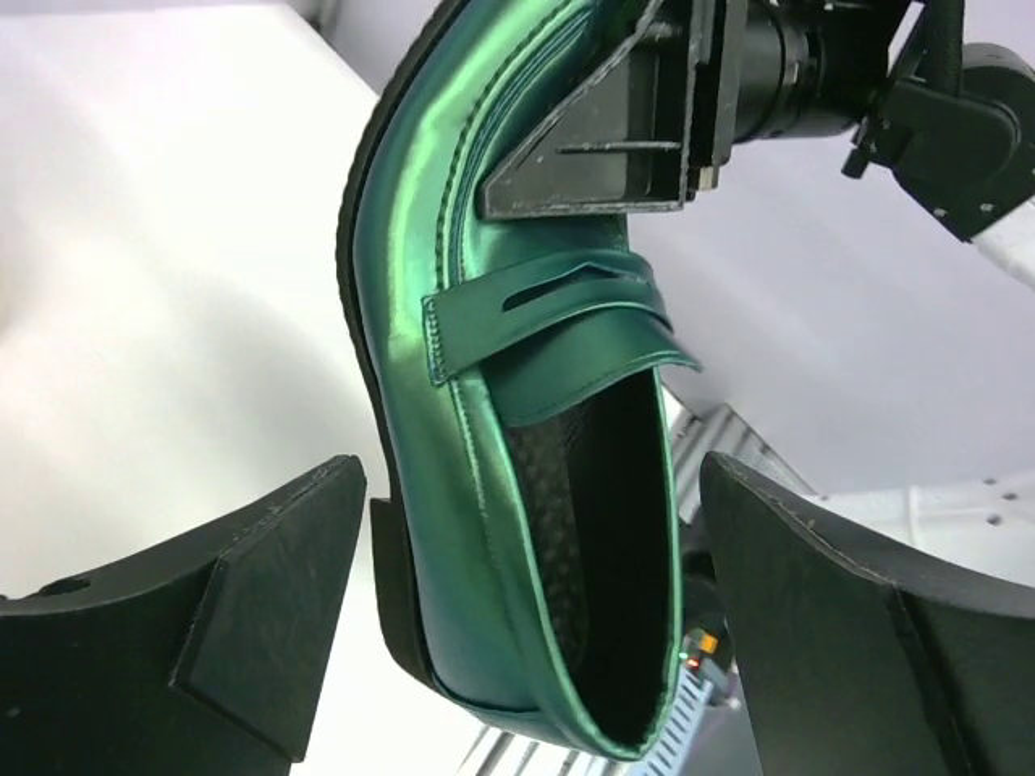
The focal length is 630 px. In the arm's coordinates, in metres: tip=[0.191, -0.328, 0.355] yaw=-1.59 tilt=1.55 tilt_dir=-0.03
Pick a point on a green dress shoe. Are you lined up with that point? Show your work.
Green dress shoe: at (511, 340)
Where the gripper would land if lowered vertically: (267, 722)
Gap right in the picture ≈ 0.005 m
Gap up in the picture ≈ 0.063 m
Picture right, in the arm's axes = (cos(yaw), sin(yaw)) = (cos(-1.59), sin(-1.59)) = (-0.019, -1.000)
Picture up, in the arm's axes = (-sin(yaw), cos(yaw)) = (1.000, -0.019)
Move = gap right × picture right + gap up × picture up = 0.005 × (-0.019, -1.000) + 0.063 × (1.000, -0.019) = (0.063, -0.006) m
Target = tip + move = (0.191, -0.328) + (0.063, -0.006) = (0.254, -0.334) m
Length of the move = √(0.063² + (-0.006)²) = 0.063 m
Lined up (within 0.02 m)? 0.063 ≥ 0.02, so no
